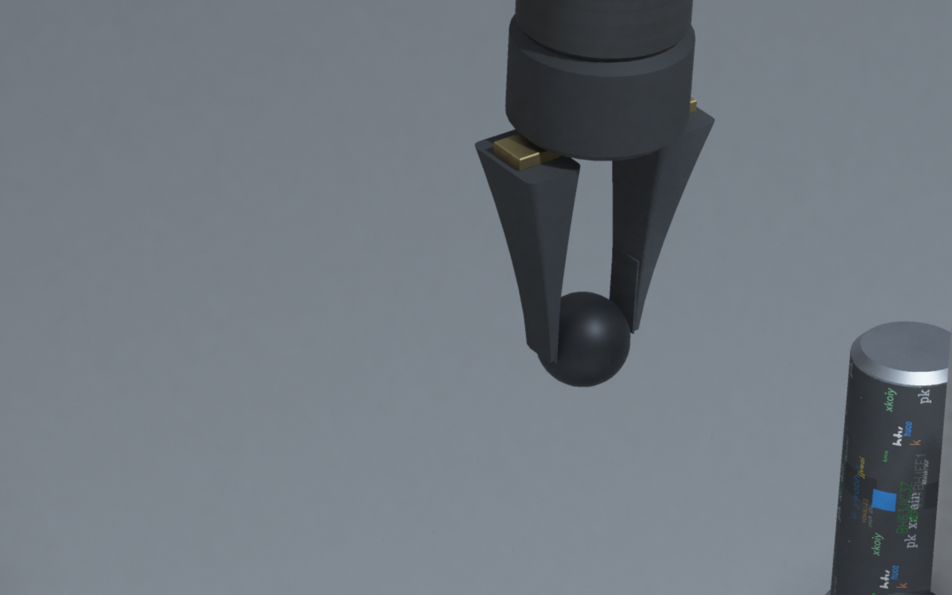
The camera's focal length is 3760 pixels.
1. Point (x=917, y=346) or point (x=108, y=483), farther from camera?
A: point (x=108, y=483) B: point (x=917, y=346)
A
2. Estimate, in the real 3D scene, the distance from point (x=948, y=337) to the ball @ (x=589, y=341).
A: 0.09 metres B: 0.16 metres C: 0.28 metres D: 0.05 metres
B
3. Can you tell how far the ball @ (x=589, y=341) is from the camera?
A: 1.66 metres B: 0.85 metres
A
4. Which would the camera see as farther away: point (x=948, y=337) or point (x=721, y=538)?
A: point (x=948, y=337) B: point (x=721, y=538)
B
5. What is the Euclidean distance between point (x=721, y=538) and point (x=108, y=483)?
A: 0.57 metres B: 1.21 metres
A
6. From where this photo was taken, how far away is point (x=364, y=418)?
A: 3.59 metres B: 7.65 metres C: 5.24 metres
A
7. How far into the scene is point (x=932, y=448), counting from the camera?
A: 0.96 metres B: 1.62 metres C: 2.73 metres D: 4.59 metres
B
